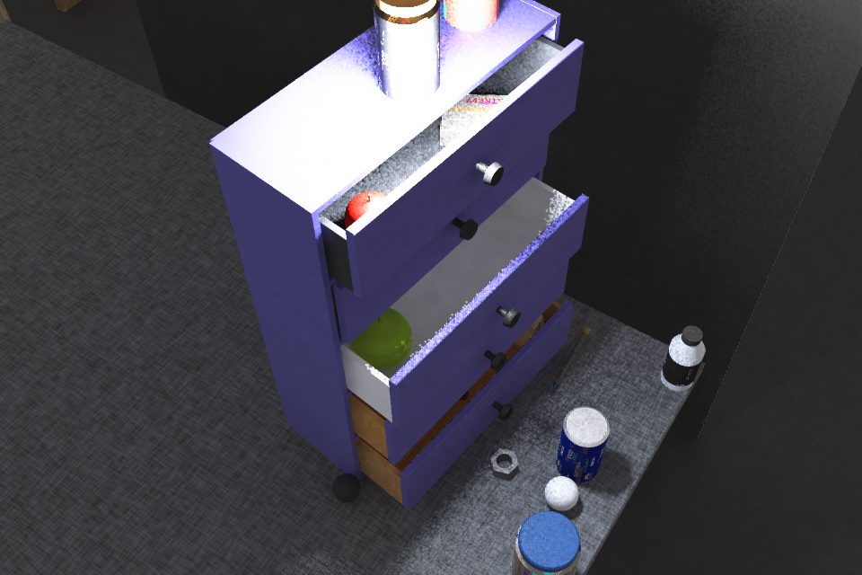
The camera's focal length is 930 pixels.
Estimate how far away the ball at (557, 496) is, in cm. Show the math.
Actual span ≈ 4.8 cm
Edge pixels: (549, 505), (573, 481)
Apparent span = √((573 - 549)² + (505 - 481)²) = 34 px
Depth = focal length · actual span / apparent span = 930 · 4.8 / 34 = 131.3 cm
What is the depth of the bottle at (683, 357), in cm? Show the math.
Actual span ≈ 5.1 cm
Edge pixels: (667, 352), (699, 363)
Apparent span = √((699 - 667)² + (363 - 352)²) = 34 px
Depth = focal length · actual span / apparent span = 930 · 5.1 / 34 = 139.5 cm
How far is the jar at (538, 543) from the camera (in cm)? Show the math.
Actual span ≈ 8.5 cm
Edge pixels: (514, 543), (580, 543)
Apparent span = 580 - 514 = 66 px
Depth = focal length · actual span / apparent span = 930 · 8.5 / 66 = 119.8 cm
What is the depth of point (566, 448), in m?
1.351
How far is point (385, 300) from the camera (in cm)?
113.8
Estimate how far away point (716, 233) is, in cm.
183.1
